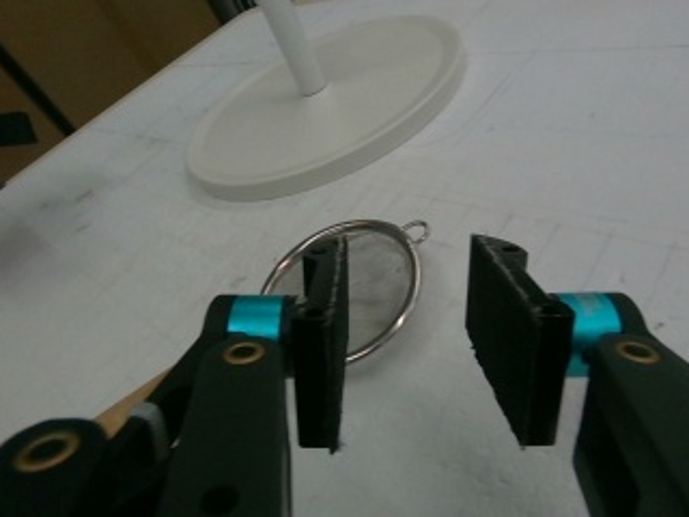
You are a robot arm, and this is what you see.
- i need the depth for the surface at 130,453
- 62 mm.
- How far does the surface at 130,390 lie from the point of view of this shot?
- 208 mm.
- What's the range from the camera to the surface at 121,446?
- 62 mm.
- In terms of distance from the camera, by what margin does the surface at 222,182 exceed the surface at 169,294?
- 40 mm.
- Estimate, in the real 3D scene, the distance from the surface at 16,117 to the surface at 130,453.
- 373 mm.
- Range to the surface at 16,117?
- 344 mm.
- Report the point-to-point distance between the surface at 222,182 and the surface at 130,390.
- 133 mm.
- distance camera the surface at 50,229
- 375 mm.
